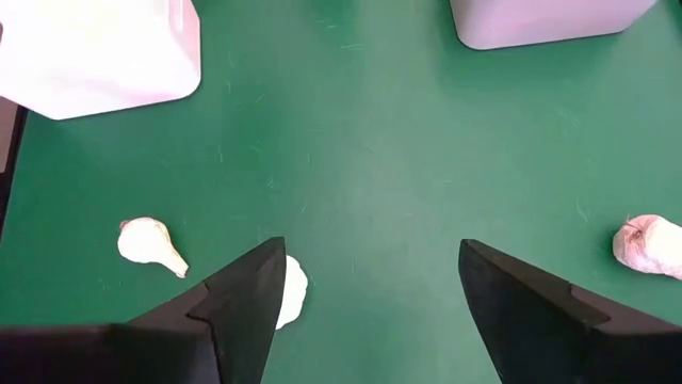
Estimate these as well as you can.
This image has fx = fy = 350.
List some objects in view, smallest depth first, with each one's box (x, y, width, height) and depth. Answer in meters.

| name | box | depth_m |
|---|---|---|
| white garlic bulb | [613, 214, 69, 65] | 0.260 |
| white garlic bulb | [117, 218, 72, 60] | 0.297 |
| white plastic container | [0, 0, 201, 119] | 0.298 |

